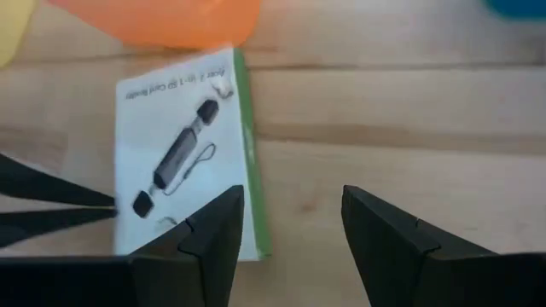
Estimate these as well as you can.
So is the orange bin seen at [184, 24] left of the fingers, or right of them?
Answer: left
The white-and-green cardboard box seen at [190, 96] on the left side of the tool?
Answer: Yes
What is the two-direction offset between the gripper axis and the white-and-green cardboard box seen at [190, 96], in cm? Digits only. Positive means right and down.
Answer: (-5.9, -3.0)
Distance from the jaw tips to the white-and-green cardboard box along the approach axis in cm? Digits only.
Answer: 7.0
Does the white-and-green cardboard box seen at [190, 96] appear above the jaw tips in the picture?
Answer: Yes
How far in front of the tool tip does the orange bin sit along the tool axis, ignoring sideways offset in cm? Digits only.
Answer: 7.7
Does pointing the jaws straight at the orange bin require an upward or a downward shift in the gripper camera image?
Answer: up
